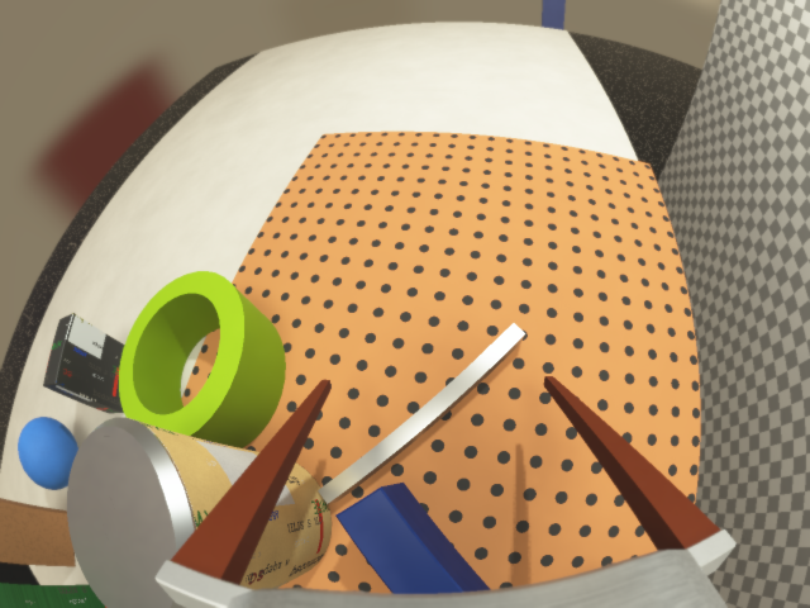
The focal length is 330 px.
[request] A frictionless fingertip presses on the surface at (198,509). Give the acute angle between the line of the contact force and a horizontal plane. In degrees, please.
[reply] 1
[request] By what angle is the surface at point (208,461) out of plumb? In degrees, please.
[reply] 0
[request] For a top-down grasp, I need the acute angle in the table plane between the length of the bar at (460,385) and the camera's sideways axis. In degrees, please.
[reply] 40
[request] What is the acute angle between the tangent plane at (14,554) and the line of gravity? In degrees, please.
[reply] 0
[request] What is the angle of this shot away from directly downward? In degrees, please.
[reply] 30
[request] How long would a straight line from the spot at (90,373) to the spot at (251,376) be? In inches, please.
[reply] 6.4
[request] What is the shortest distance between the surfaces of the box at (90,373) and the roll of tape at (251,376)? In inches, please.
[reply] 2.2
